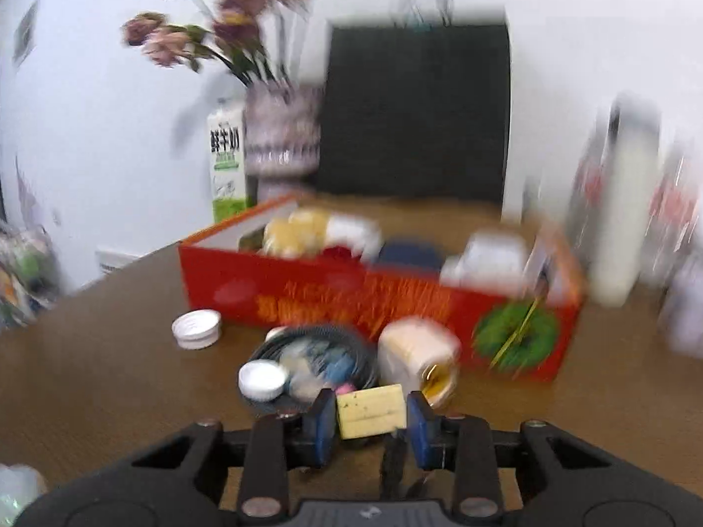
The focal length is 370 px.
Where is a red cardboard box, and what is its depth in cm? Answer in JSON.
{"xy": [253, 288], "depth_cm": 27.7}
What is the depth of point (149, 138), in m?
0.726
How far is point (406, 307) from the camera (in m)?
0.242
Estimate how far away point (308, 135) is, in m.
0.486
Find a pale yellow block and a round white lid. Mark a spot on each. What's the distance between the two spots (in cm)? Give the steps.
Pale yellow block: pixel (375, 411), depth: about 13.0 cm
Round white lid: pixel (198, 324), depth: about 27.5 cm
Difference across the image: about 14.4 cm
Depth difference = 27.5 - 13.0 = 14.5 cm
Straight-line distance = sqrt(difference across the image^2 + depth difference^2) = sqrt(14.4^2 + 14.5^2) = 20.4 cm
